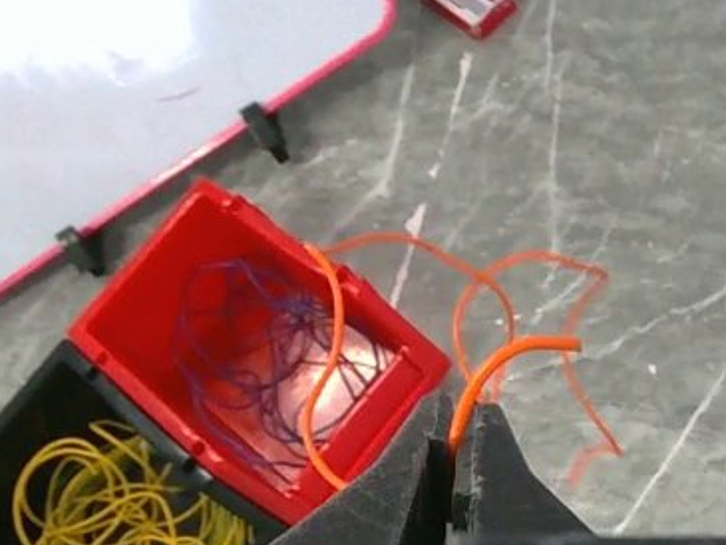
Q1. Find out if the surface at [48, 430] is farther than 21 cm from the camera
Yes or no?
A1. yes

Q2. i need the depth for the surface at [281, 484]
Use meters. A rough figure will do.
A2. It's 0.50 m away.

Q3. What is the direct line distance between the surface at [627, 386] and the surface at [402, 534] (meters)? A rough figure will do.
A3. roughly 0.39 m

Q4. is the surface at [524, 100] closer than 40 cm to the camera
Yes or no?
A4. no

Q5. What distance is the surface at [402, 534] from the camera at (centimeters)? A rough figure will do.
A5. Its depth is about 9 cm.

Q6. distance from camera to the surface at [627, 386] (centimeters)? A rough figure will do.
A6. Estimated at 45 cm.

